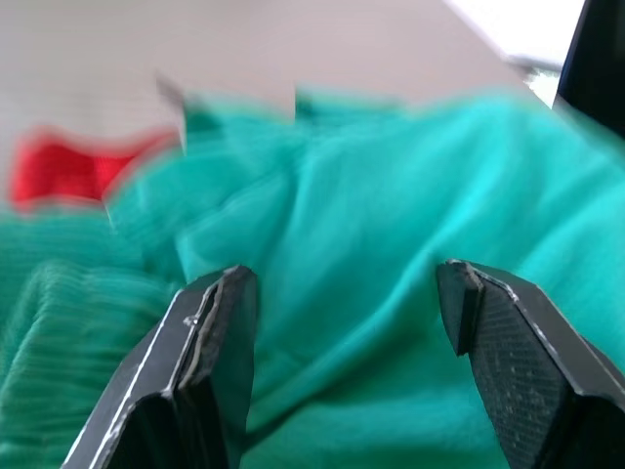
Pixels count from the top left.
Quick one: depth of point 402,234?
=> 11.4 cm
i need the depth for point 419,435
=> 8.6 cm
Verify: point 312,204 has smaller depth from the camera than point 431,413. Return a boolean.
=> false
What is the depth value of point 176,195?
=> 11.5 cm
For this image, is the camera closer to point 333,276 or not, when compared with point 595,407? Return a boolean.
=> false
